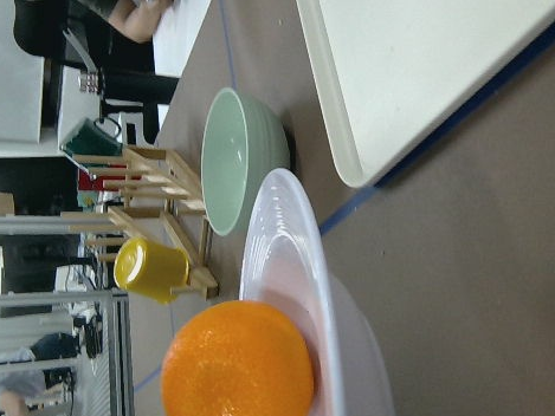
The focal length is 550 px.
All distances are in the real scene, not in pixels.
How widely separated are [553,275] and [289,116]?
0.307 m

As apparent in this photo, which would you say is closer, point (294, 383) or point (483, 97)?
point (294, 383)

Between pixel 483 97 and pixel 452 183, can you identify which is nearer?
pixel 483 97

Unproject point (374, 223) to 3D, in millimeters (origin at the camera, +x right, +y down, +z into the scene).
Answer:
(68, 11, 383)

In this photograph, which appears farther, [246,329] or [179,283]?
[179,283]

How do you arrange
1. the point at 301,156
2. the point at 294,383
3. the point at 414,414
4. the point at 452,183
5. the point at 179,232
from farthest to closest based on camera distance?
the point at 179,232, the point at 301,156, the point at 414,414, the point at 452,183, the point at 294,383

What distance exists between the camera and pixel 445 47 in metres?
0.313

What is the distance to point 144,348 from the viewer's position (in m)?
1.113

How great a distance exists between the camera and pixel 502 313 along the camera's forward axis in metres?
0.279

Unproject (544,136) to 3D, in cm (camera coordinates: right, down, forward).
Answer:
(12.7, -3.4, 25.5)

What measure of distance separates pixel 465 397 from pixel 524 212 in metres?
0.110

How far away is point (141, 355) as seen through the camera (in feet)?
3.728

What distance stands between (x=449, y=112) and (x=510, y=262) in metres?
0.087

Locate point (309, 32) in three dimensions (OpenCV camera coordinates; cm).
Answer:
(2.7, -14.7, 45.0)

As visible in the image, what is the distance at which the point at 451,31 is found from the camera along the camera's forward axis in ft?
1.012

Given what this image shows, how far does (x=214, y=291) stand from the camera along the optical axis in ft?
2.282

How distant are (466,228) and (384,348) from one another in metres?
0.114

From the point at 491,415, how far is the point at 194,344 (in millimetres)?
162

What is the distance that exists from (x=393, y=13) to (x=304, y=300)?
0.701 feet

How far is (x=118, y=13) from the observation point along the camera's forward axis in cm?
156.0

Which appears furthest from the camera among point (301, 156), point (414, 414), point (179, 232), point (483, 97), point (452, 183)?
point (179, 232)

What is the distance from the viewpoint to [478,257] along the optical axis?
0.966 feet

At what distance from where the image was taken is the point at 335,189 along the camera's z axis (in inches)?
17.04
